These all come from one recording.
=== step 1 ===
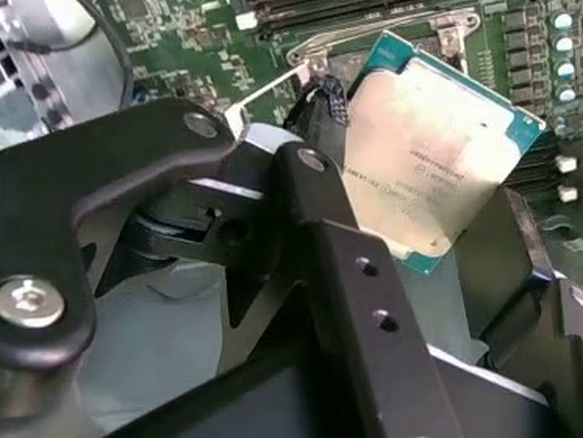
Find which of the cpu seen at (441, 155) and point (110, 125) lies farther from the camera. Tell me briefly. The cpu seen at (441, 155) is farther.
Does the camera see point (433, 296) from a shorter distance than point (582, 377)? no
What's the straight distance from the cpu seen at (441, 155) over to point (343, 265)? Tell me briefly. Best guess: 2.8 in.
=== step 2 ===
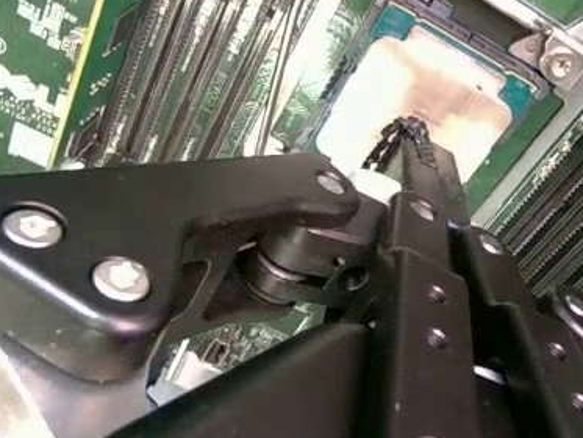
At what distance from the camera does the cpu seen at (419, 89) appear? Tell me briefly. It's about 6.2 in away.
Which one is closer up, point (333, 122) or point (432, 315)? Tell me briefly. Point (432, 315) is nearer the lens.
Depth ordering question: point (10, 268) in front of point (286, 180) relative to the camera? yes
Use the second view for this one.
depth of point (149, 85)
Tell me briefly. Around 7.0 in.
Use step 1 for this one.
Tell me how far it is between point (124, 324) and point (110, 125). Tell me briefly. Around 12.3 in, point to point.
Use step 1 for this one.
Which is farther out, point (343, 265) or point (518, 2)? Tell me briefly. Farther: point (518, 2)
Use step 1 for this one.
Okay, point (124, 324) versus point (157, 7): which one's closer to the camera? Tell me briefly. Point (157, 7) is in front.
